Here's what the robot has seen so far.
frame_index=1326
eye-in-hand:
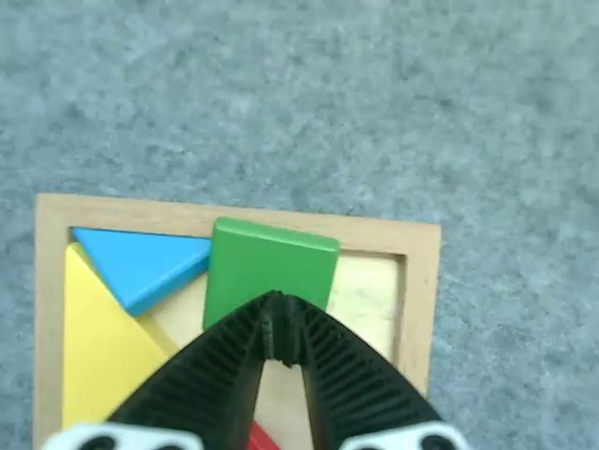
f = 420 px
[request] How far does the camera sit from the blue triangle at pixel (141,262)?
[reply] about 127 millimetres
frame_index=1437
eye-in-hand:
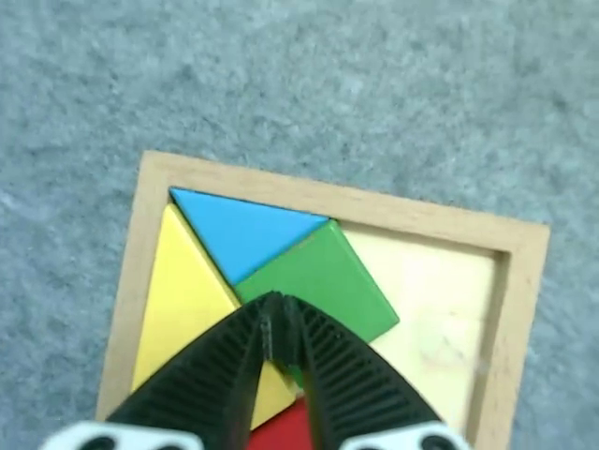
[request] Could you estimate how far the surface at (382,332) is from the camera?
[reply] about 125 millimetres
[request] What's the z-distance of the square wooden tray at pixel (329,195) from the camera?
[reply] about 127 millimetres
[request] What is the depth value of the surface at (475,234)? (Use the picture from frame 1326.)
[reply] about 130 millimetres
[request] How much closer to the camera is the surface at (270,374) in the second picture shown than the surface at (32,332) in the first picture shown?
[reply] 25 millimetres
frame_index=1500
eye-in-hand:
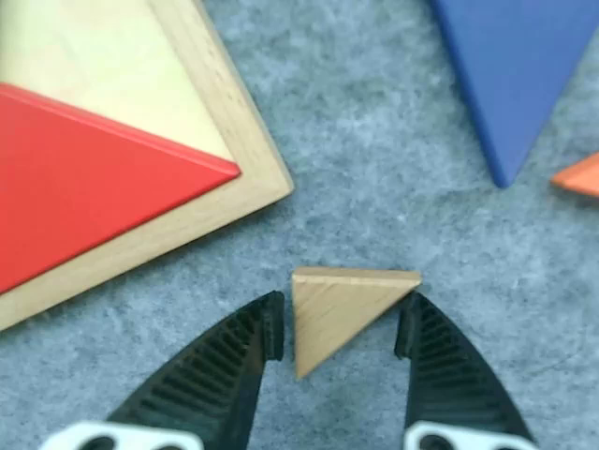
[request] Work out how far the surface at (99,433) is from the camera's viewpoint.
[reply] about 72 millimetres
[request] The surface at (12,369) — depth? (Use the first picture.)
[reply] about 147 millimetres
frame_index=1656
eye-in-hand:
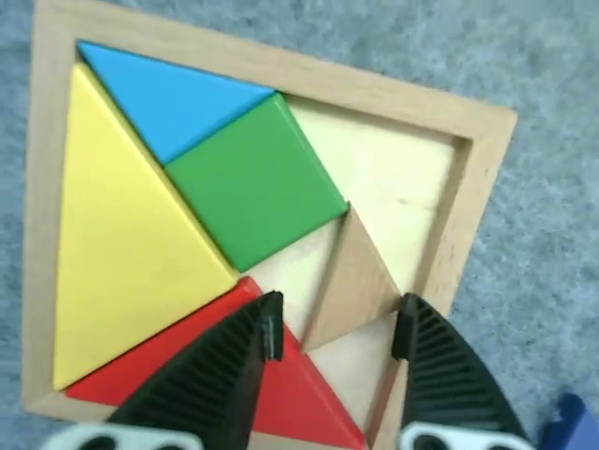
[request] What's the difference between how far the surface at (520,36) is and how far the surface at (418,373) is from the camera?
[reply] about 26 millimetres
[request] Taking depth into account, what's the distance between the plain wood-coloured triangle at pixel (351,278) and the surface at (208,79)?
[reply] about 74 millimetres
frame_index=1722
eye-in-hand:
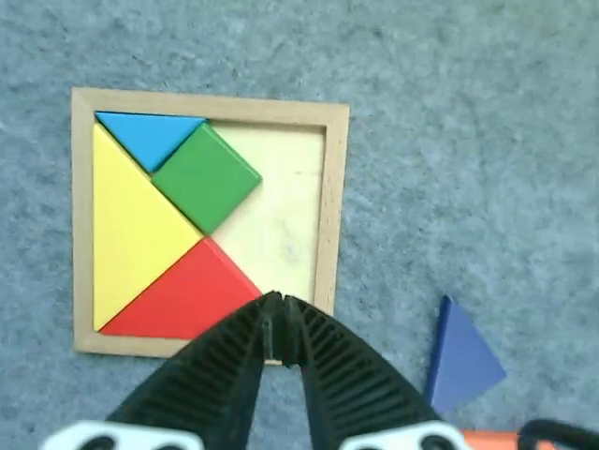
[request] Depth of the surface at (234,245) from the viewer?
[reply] about 199 millimetres
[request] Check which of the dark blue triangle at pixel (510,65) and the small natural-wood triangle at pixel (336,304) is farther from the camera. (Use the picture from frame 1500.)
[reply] the small natural-wood triangle
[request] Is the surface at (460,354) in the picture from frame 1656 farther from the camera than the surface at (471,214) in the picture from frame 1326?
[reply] no
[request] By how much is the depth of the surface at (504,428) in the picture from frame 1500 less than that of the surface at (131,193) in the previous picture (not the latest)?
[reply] 52 millimetres
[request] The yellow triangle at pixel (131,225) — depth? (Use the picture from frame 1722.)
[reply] about 196 millimetres
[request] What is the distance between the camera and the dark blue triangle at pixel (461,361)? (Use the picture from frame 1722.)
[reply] about 198 millimetres
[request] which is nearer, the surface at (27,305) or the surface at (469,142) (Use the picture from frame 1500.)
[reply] the surface at (469,142)
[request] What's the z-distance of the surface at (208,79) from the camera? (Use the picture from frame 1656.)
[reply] about 121 millimetres
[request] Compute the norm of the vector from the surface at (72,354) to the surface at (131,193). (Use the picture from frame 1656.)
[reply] about 62 millimetres
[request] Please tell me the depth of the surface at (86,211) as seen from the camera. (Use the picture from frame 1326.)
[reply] about 131 millimetres
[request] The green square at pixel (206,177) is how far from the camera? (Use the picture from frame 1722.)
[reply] about 191 millimetres
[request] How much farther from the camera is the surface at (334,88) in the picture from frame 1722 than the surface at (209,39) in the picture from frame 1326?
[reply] 62 millimetres
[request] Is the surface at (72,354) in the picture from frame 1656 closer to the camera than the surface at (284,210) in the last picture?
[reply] yes
